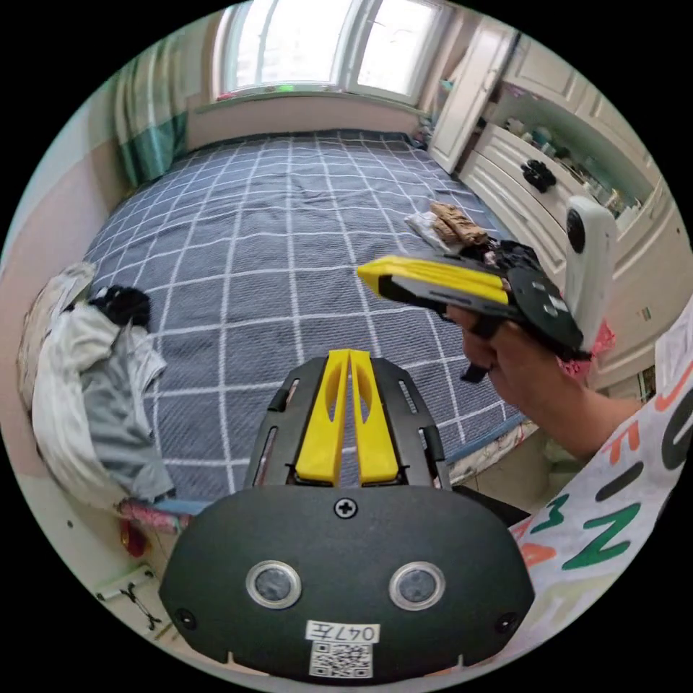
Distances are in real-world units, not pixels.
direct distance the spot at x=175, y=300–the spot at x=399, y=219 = 83.5 centimetres
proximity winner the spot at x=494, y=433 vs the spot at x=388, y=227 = the spot at x=494, y=433
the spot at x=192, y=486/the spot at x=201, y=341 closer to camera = the spot at x=192, y=486
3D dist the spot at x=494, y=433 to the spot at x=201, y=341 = 82.1 centimetres
